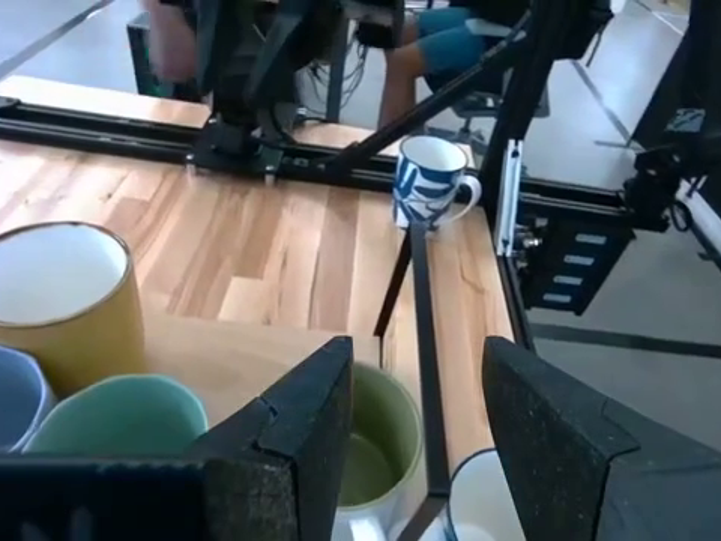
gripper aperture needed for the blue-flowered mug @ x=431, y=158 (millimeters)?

about 105mm

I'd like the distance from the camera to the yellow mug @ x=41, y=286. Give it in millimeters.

about 308mm

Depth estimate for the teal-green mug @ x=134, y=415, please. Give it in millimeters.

about 289mm

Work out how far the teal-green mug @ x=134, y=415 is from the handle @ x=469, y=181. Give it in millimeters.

about 438mm

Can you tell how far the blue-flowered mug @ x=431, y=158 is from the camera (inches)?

about 23.1in

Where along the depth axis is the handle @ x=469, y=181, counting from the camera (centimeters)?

about 58.6cm

